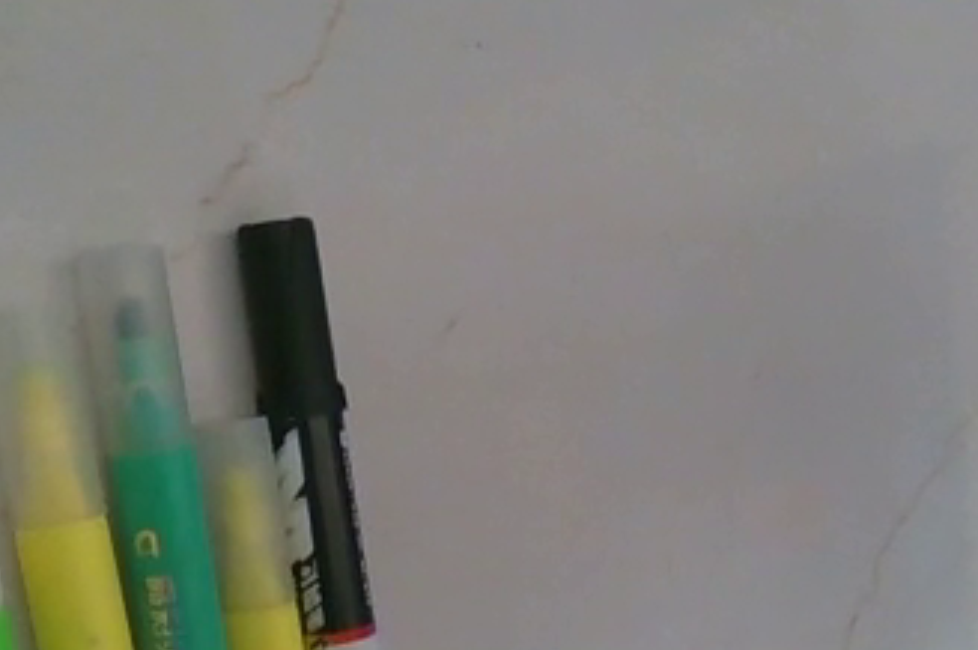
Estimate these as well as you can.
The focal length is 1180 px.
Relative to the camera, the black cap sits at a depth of 22.2 cm.
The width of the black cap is 1.5 cm.
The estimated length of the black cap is 3.7 cm.
